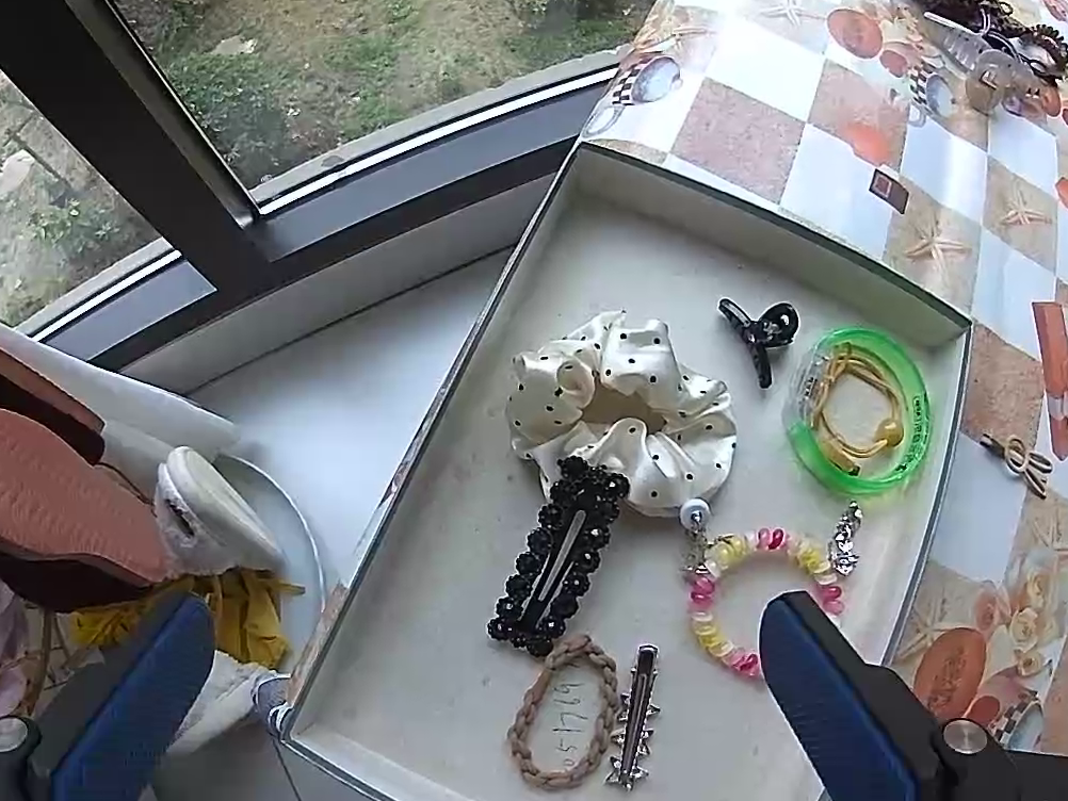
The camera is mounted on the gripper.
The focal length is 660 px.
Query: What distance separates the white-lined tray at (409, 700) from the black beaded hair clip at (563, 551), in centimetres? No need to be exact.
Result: roughly 9 centimetres
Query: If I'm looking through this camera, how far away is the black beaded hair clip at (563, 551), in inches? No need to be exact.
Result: About 10 inches.
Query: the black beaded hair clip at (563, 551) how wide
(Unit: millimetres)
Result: That'd be about 28 millimetres.
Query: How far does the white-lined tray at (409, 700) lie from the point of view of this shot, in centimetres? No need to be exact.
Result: 26 centimetres or so.
